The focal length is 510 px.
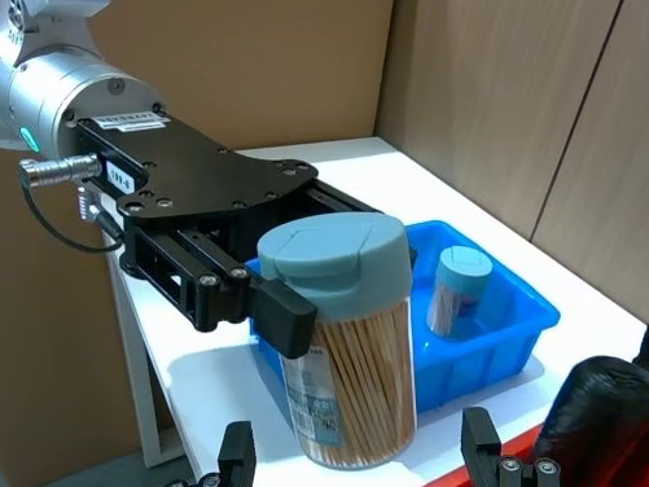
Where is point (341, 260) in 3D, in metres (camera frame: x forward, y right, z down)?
(0.146, 0.005, 0.005)

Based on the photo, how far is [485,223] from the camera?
2.348 feet

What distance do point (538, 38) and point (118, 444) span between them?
1029 millimetres

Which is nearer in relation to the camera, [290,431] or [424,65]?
[290,431]

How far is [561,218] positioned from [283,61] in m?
0.46

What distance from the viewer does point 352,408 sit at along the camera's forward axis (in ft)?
0.54

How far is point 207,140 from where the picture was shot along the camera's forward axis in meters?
0.23

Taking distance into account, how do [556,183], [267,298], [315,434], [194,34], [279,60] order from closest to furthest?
1. [267,298]
2. [315,434]
3. [556,183]
4. [194,34]
5. [279,60]

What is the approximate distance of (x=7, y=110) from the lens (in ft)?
0.83

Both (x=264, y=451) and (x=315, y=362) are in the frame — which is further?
(x=264, y=451)

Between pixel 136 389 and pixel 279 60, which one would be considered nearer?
pixel 279 60

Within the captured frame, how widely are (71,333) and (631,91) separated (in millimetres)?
853

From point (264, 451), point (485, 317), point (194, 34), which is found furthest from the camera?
point (194, 34)

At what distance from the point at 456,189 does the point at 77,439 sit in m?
0.83

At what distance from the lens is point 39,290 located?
0.77 meters

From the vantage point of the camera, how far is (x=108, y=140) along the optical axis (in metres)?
0.21

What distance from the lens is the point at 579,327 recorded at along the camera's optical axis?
538mm

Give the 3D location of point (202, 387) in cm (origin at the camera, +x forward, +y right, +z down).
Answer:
(41.9, -10.0, 11.9)

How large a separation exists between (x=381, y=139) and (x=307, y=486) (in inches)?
27.42

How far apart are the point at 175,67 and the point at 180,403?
0.49 meters

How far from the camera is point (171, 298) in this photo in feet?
0.54

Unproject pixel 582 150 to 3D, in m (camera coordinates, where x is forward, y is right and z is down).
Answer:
(0.591, 0.303, -0.109)

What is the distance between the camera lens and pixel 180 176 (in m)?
0.20
